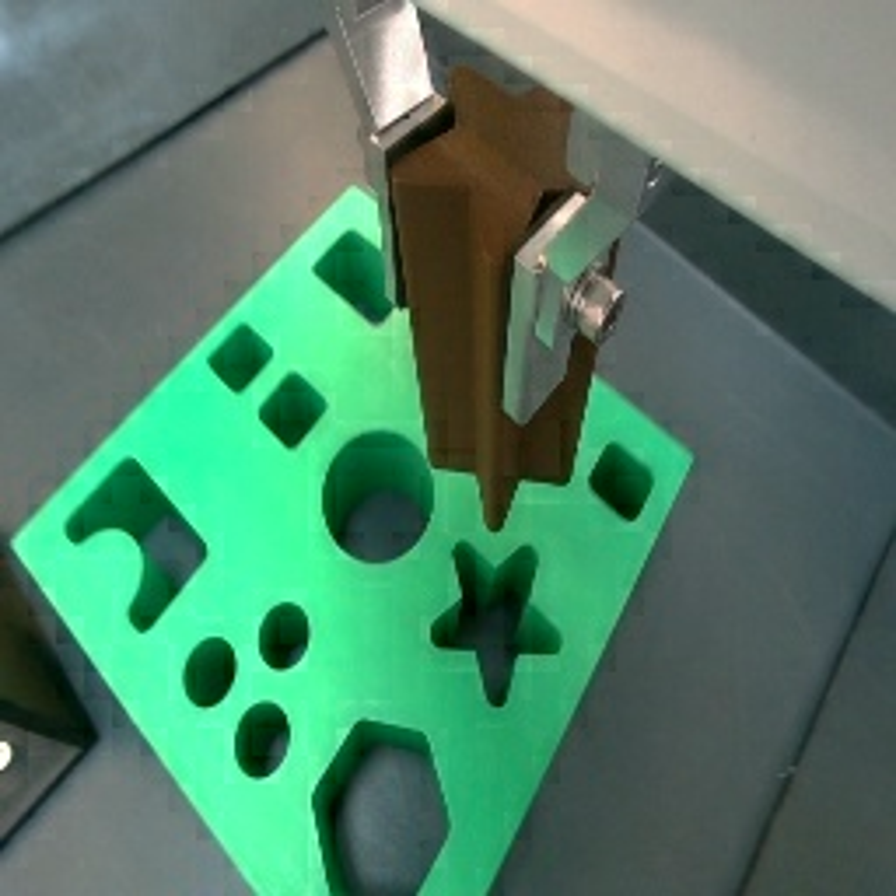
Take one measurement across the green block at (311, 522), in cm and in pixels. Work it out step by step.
True size ≈ 22.8 cm
Edge pixels: (161, 384), (555, 747)
Size in pixels = √((555 − 161)² + (747 − 384)²) = 536 px
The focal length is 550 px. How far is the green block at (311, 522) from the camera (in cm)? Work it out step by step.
Distance from the camera = focal length × true size ÷ size in pixels = 550 × 22.8 ÷ 536 = 23.4 cm
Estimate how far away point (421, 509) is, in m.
0.306
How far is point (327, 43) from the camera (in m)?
0.476
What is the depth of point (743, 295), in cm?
36.7
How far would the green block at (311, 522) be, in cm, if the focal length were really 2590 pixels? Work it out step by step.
Distance from the camera = focal length × true size ÷ size in pixels = 2590 × 22.8 ÷ 536 = 110.2 cm
